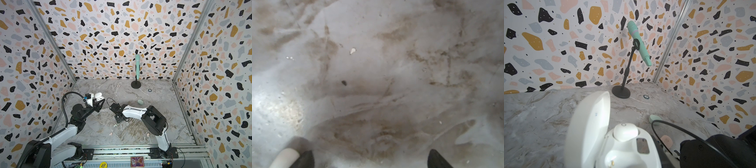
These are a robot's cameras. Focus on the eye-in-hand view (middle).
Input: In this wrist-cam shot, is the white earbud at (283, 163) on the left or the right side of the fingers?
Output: Left for the white earbud at (283, 163).
